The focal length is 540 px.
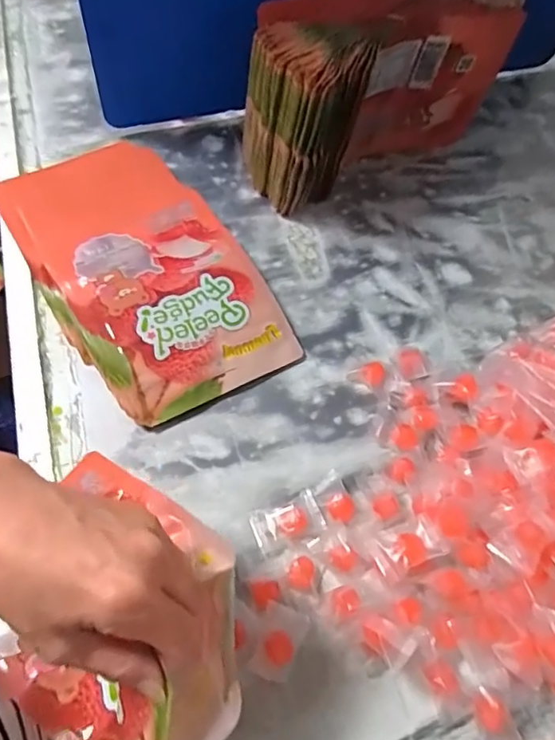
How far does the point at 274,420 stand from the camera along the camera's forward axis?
18.09 inches

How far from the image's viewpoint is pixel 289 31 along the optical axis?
47.3 cm

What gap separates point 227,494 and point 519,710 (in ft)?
0.815

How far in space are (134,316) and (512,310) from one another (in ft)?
1.195

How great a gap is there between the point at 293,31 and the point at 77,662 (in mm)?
499

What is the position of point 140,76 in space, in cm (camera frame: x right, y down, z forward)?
(-15.0, -32.0, 58.7)

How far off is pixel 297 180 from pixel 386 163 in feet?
0.507

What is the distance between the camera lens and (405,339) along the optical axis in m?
0.511

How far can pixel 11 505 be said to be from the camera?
0.236m

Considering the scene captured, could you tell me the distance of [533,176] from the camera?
25.58 inches

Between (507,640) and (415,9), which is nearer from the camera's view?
(507,640)

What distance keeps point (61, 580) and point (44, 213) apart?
43.3 centimetres

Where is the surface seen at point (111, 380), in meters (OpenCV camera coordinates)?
(-0.141, 0.009, 0.447)

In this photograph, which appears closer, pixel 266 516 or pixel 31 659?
pixel 31 659

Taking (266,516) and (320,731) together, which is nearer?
(320,731)

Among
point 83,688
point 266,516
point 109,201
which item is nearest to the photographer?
point 83,688

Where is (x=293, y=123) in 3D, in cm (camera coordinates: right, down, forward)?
(1.3, -21.9, 48.4)

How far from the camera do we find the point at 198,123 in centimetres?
65.3

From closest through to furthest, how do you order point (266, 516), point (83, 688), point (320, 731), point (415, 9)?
point (83, 688) → point (320, 731) → point (266, 516) → point (415, 9)

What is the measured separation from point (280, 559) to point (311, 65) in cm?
39.5

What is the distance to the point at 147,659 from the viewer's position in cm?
25.0

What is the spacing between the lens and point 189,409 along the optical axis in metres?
0.451

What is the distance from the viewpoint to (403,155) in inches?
25.35
